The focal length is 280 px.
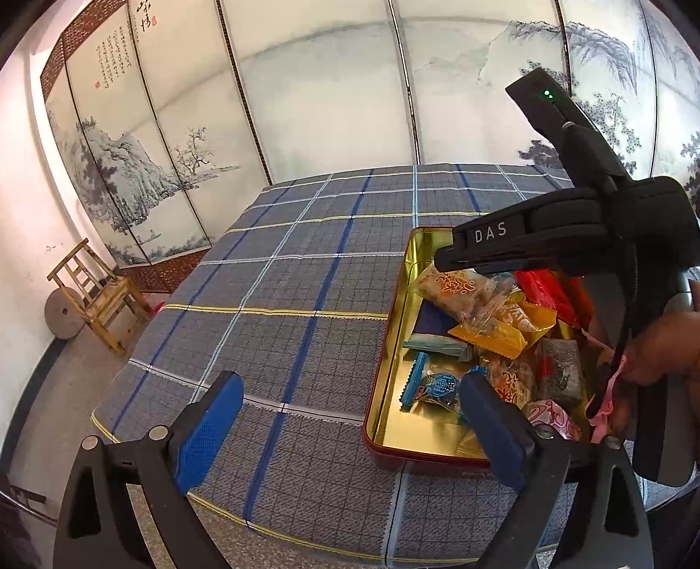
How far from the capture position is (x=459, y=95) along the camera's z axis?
59.7cm

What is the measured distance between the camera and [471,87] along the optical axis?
571mm

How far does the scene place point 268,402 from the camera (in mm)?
220

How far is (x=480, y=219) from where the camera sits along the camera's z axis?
11.7 cm

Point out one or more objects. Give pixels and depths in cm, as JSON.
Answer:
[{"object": "counter", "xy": [281, 277], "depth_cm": 36.2}]

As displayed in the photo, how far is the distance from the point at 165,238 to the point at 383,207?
50.44 inches

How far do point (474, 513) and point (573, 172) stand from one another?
200mm

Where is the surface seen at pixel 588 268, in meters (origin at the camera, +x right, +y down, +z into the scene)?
(0.094, -0.007, 0.080)

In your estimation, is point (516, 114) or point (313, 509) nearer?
point (313, 509)

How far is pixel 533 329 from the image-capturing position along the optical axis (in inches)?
6.87

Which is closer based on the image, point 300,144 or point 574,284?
point 574,284

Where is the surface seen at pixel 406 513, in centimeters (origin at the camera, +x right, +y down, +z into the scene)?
(3.6, 14.8, 13.3)

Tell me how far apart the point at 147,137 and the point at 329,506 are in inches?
54.48

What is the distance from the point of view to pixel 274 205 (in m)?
0.587

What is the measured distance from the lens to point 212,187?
99.1 cm

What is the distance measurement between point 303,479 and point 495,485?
0.445 ft

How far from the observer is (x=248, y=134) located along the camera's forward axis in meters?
0.791
